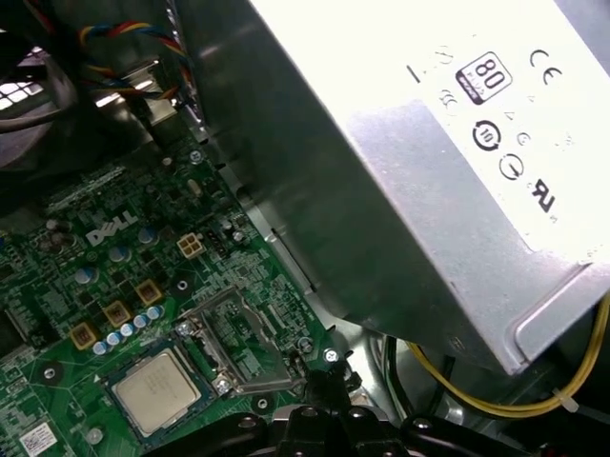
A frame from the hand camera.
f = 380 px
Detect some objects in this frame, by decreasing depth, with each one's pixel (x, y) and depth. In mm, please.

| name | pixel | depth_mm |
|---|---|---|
| black cable | [447, 367] | 223 |
| black cable | [401, 396] | 206 |
| green motherboard | [143, 309] | 194 |
| silver CPU processor | [157, 391] | 185 |
| multicolored wire bundle | [112, 82] | 161 |
| yellow cable | [594, 348] | 150 |
| black computer fan | [50, 137] | 136 |
| black cable | [58, 114] | 129 |

